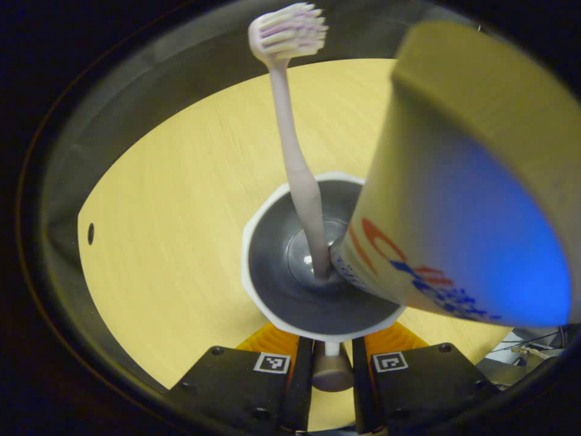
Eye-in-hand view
What's the camera's distance to the point at column 241, row 98? Say it as you would aloud.
Thirty-three centimetres

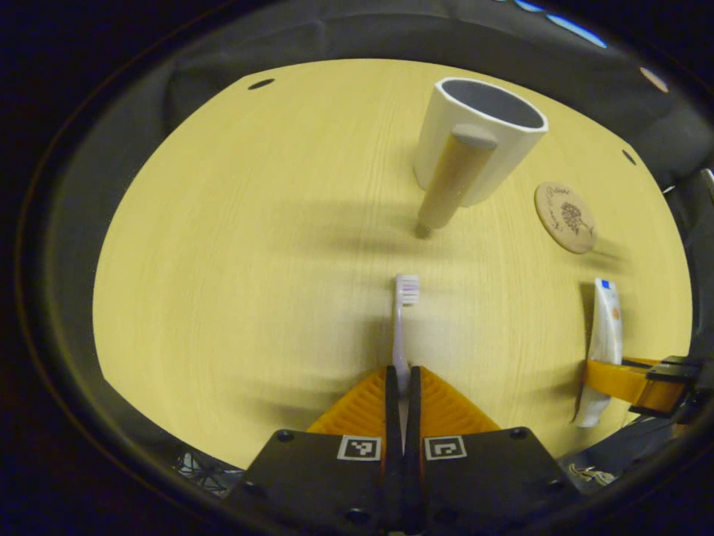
What's the camera's distance to the point at column 349, row 310? Say it as you would aloud.
Seventeen centimetres

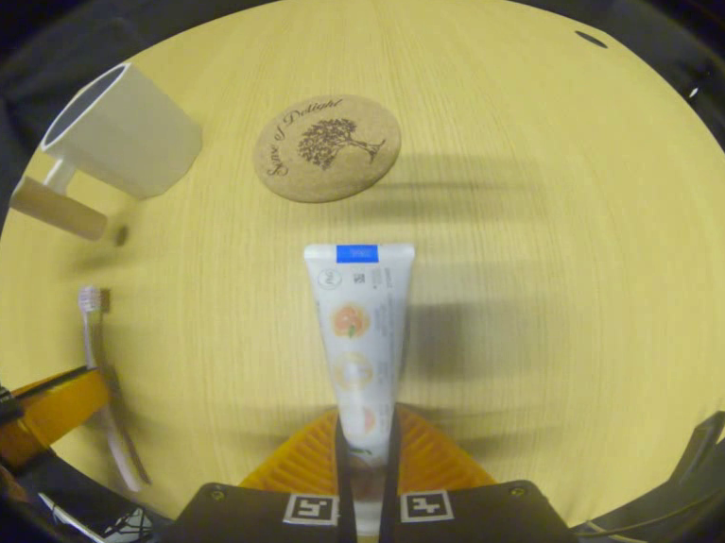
What's the camera's distance to the point at column 163, row 216? Say it as you would aloud.
Eighteen centimetres

